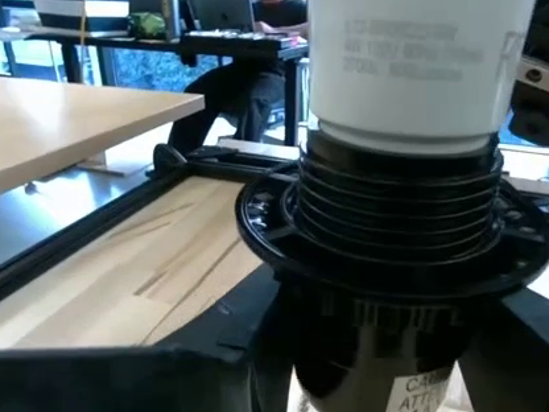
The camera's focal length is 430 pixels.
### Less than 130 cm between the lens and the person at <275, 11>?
No

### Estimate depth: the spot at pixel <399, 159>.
6.7 cm from the camera.

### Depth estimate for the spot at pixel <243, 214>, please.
Close to 8.6 cm.

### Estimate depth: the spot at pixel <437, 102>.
Depth: 6.2 cm.

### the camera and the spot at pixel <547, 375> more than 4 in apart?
No

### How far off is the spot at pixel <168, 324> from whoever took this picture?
Roughly 36.1 cm from the viewpoint.

